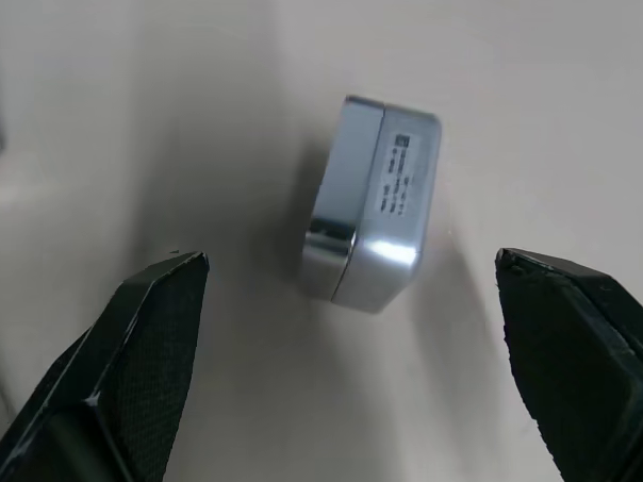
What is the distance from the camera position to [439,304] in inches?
4.70

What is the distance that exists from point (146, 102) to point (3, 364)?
0.279ft

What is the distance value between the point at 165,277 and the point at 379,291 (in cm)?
5.0

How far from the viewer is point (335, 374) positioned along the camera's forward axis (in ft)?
0.361

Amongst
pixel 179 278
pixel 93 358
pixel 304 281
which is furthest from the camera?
pixel 304 281

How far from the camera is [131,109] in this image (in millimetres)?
131

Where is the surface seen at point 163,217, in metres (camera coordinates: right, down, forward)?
(-0.046, -0.007, 0.120)

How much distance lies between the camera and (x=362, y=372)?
111mm

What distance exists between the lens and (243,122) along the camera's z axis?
0.135 metres

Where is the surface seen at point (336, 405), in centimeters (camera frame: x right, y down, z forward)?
(0.4, 4.2, 10.7)

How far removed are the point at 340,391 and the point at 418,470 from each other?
27 mm

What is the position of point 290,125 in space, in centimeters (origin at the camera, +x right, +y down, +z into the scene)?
(-1.0, -3.8, 13.7)

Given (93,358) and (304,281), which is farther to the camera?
(304,281)

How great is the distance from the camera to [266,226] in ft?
0.401

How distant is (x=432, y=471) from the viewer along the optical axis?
0.104 metres

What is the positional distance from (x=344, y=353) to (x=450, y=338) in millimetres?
30

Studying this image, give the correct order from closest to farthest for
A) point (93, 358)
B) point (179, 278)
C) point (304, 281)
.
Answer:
1. point (93, 358)
2. point (179, 278)
3. point (304, 281)

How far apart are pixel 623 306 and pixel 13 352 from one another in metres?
0.130

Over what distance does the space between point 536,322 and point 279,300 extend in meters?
0.063

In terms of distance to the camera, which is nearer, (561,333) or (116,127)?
(561,333)

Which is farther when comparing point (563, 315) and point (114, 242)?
point (114, 242)

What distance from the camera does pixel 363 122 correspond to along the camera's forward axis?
3.91 inches

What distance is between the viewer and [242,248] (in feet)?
0.389
